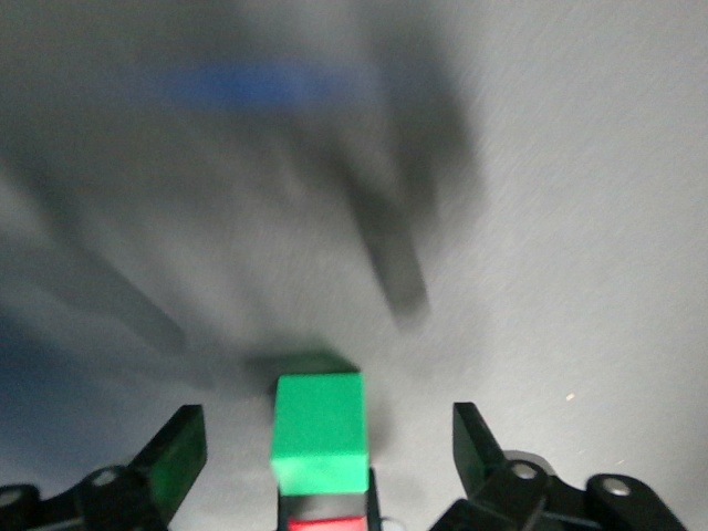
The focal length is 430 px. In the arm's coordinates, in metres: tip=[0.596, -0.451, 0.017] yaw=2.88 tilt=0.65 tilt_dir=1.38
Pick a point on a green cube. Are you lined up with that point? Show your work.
Green cube: at (319, 431)
Where the gripper would land if it went straight down: (330, 432)
Offset right in the image ~ -0.003 m
Offset up in the image ~ 0.013 m
Image right, in the arm's axes = (cos(yaw), sin(yaw)) = (cos(2.88), sin(2.88)) = (-0.966, 0.259)
Image up, in the arm's axes = (-sin(yaw), cos(yaw)) = (-0.259, -0.966)
Move = offset right * image right + offset up * image up = -0.003 * (-0.966, 0.259) + 0.013 * (-0.259, -0.966) = (0.000, -0.013) m
New position = tip + move = (0.596, -0.451) + (0.000, -0.013) = (0.596, -0.464) m
Distance to move = sqrt(0.000**2 + (-0.013)**2) = 0.013 m
Lined up (within 0.02 m)? 0.013 < 0.02, so yes
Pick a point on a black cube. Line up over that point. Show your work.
Black cube: at (323, 507)
Where the gripper would land if it went straight down: (330, 432)
Offset right in the image ~ -0.006 m
Offset up in the image ~ -0.048 m
Image right, in the arm's axes = (cos(yaw), sin(yaw)) = (cos(2.88), sin(2.88)) = (-0.966, 0.259)
Image up, in the arm's axes = (-sin(yaw), cos(yaw)) = (-0.259, -0.966)
Move = offset right * image right + offset up * image up = -0.006 * (-0.966, 0.259) + (-0.048) * (-0.259, -0.966) = (0.018, 0.045) m
New position = tip + move = (0.596, -0.451) + (0.018, 0.045) = (0.614, -0.406) m
Distance to move = sqrt(0.018**2 + 0.045**2) = 0.048 m
Lined up before moving (within 0.02 m)? 0.048 >= 0.02, so no
